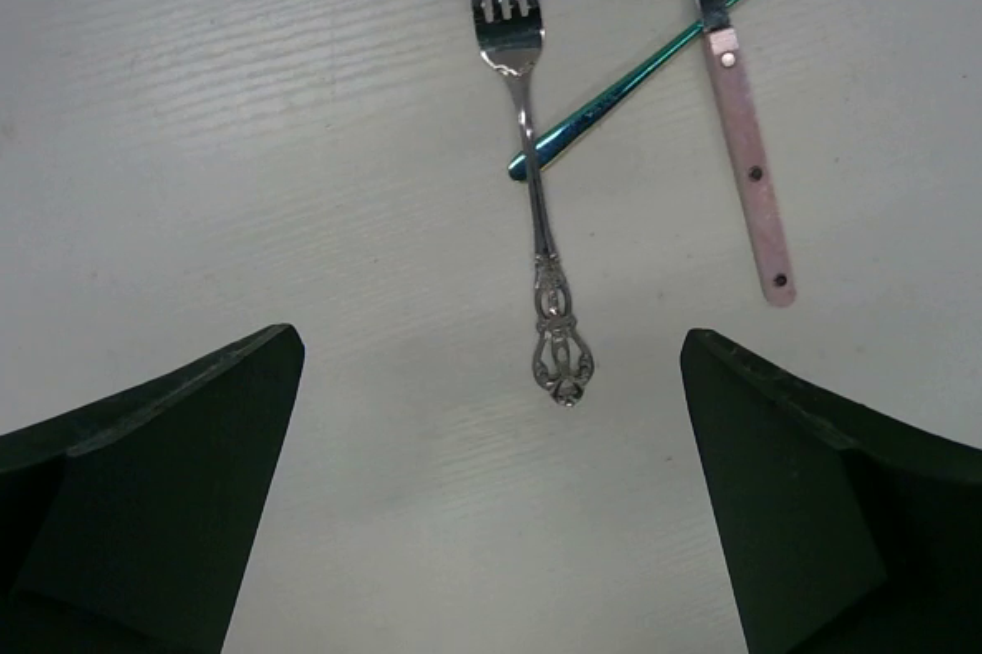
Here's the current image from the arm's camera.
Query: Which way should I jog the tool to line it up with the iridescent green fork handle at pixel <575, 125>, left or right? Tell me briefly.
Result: My answer: right.
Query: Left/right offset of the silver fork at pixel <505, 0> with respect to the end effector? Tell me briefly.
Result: Best guess: 0.001 m right.
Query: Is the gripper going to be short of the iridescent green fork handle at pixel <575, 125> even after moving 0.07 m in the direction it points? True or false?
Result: true
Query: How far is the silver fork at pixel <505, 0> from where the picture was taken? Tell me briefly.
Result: 0.248 m, roughly.
